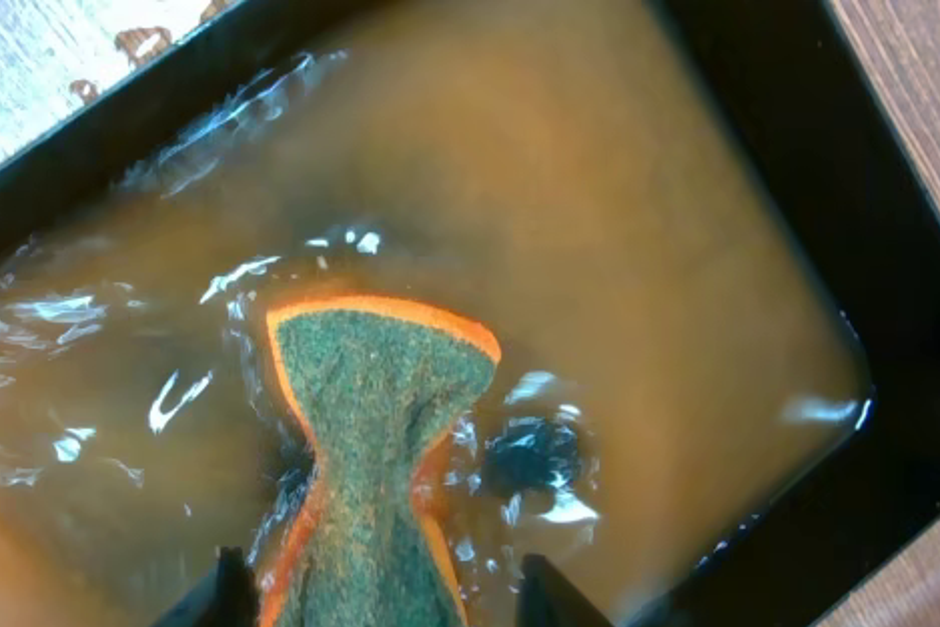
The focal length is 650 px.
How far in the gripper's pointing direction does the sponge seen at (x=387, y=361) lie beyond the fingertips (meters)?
Around 0.056 meters to go.
